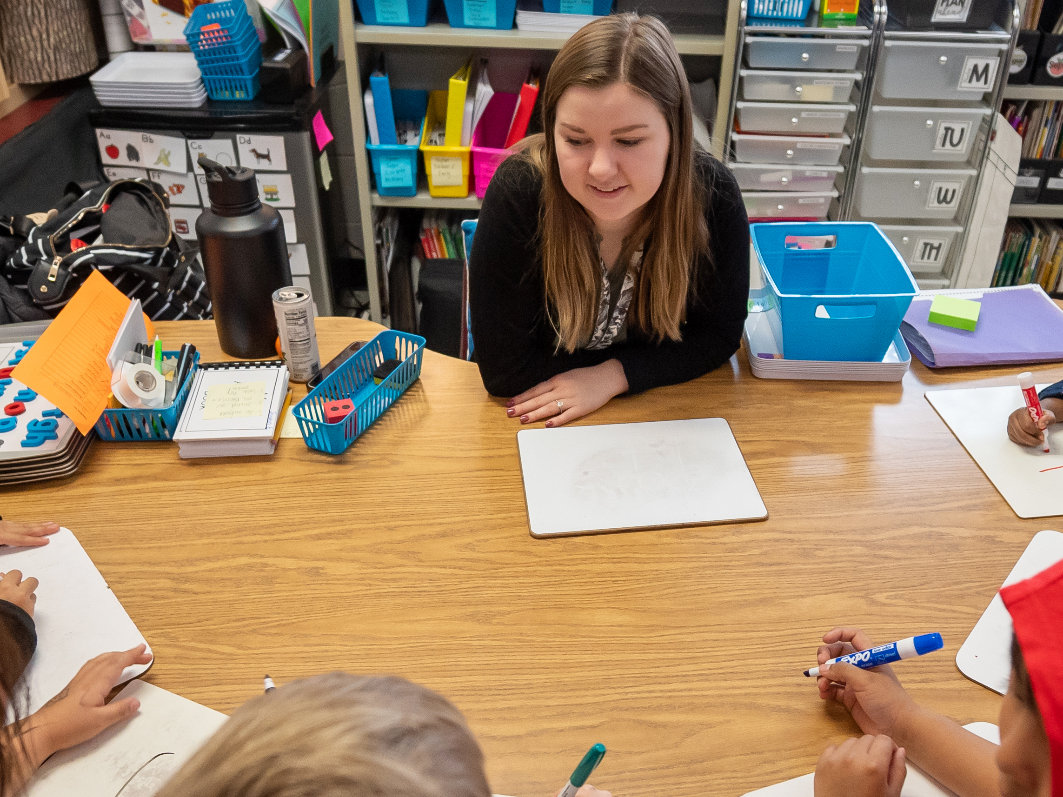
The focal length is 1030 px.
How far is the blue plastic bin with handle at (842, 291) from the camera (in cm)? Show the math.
Endpoints: (754, 291), (915, 291)
Actual span ≈ 25.5 cm
Span in the image = 915 − 754 = 161 px
Depth = focal length × actual span / span in the image = 1030 × 25.5 / 161 = 163.1 cm
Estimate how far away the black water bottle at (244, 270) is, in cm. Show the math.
Endpoints: (228, 167), (261, 358)
Actual span ≈ 27.3 cm
Span in the image = √((261 − 228)² + (358 − 167)²) = 194 px
Depth = focal length × actual span / span in the image = 1030 × 27.3 / 194 = 144.9 cm
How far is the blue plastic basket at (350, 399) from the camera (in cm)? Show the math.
Endpoints: (306, 445), (419, 334)
Actual span ≈ 21.6 cm
Span in the image = √((419 − 306)² + (445 − 334)²) = 158 px
Depth = focal length × actual span / span in the image = 1030 × 21.6 / 158 = 140.8 cm
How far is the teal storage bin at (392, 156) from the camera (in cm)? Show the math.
Endpoints: (402, 93), (398, 196)
Actual span ≈ 26.2 cm
Span in the image = √((402 − 398)² + (196 − 93)²) = 103 px
Depth = focal length × actual span / span in the image = 1030 × 26.2 / 103 = 262.0 cm
